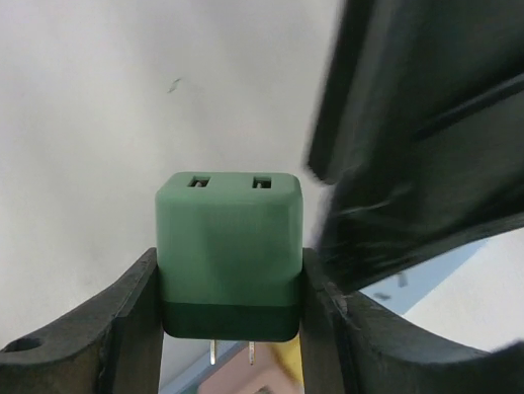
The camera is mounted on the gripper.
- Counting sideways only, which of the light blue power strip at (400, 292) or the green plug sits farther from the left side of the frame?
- the light blue power strip
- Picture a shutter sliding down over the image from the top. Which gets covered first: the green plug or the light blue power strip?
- the green plug
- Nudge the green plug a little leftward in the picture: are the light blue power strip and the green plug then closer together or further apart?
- further apart
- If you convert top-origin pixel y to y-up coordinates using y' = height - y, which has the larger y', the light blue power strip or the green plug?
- the green plug
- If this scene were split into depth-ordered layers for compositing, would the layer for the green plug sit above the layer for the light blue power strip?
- yes
